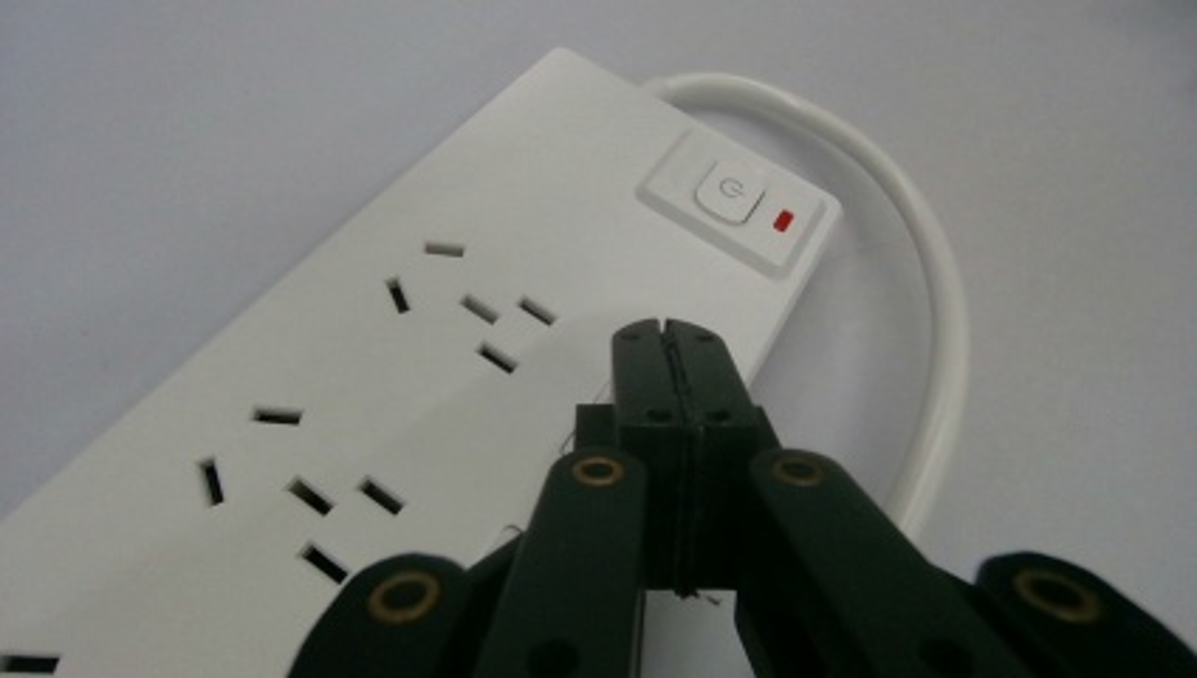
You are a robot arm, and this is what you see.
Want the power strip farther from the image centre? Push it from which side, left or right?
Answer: Right
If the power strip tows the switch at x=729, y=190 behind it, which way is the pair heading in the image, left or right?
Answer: Left
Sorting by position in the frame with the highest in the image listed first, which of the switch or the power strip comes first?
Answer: The switch
